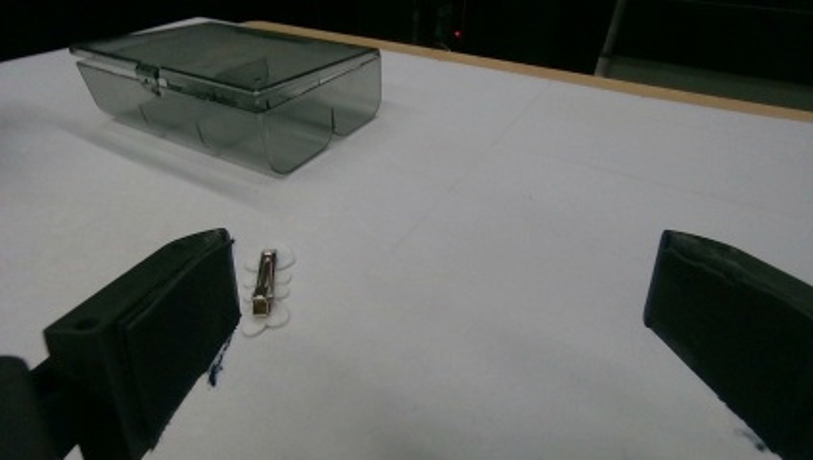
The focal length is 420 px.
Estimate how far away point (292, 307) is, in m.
0.174
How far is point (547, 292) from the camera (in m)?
0.182
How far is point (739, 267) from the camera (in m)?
0.070
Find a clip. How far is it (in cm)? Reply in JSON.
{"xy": [265, 290], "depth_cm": 17.6}
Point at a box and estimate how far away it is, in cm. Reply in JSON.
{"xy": [234, 89], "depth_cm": 23.0}
